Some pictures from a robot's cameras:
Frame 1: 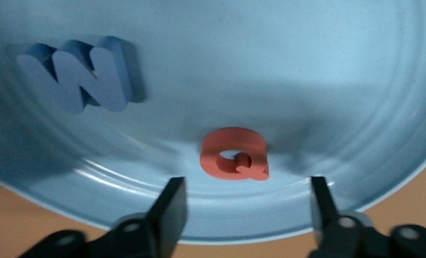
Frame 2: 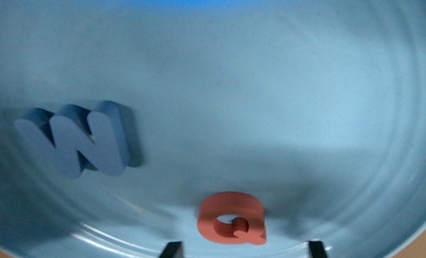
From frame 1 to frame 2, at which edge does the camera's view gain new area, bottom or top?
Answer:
top
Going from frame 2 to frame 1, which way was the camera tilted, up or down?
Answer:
down
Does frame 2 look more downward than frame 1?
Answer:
no
